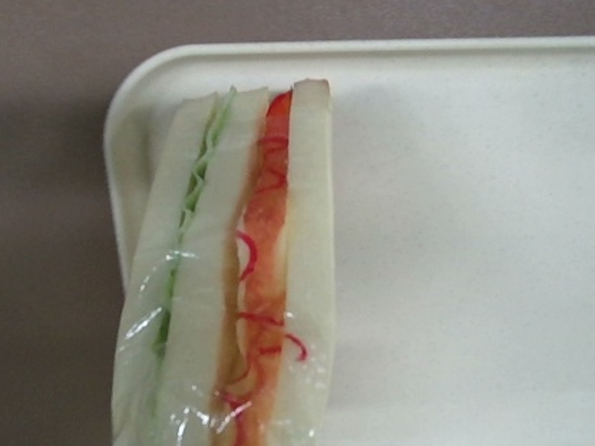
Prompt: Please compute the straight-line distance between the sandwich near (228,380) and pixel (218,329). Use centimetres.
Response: 1.1 cm

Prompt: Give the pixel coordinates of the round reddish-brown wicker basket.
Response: I can't spot any round reddish-brown wicker basket.

